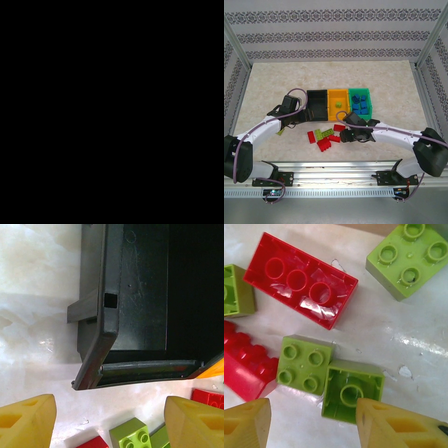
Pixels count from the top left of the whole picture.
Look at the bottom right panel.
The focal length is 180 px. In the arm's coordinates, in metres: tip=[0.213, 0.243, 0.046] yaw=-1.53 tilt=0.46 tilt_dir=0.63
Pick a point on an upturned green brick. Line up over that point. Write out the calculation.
Upturned green brick: at (352, 394)
Spot straight below the gripper: (320, 395)
Offset right in the image ≈ 0.018 m
Offset up in the image ≈ -0.001 m
Image right, in the arm's axes = (cos(yaw), sin(yaw)) = (cos(-1.53), sin(-1.53)) = (0.041, -0.999)
Image up, in the arm's axes = (-sin(yaw), cos(yaw)) = (0.999, 0.041)
Move = offset right × image right + offset up × image up = 0.018 × (0.041, -0.999) + (-0.001) × (0.999, 0.041) = (0.000, -0.018) m
Goal = tip + move = (0.213, 0.243) + (0.000, -0.018) = (0.213, 0.225) m
Length of the move = √(0.000² + (-0.018)²) = 0.018 m
Lined up before moving (within 0.02 m)? 0.018 < 0.02, so yes
